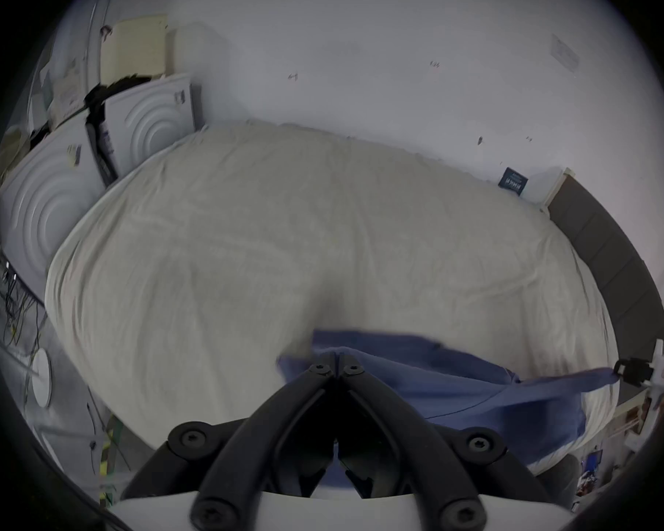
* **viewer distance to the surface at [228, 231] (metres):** 0.35
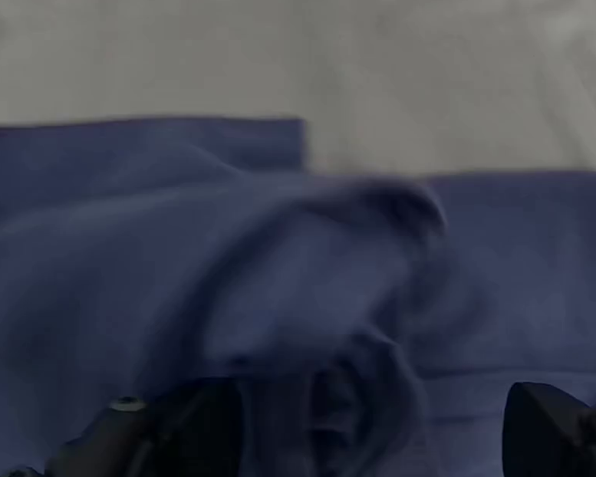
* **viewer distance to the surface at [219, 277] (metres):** 0.14
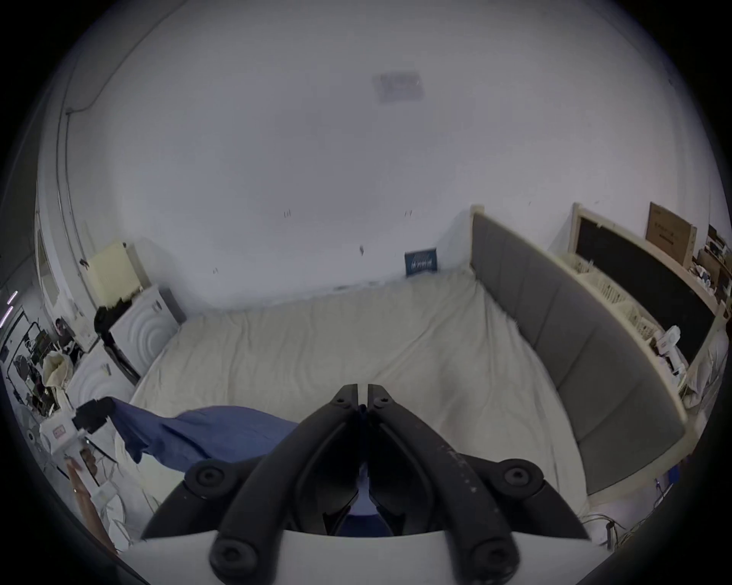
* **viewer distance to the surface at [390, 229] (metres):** 1.08
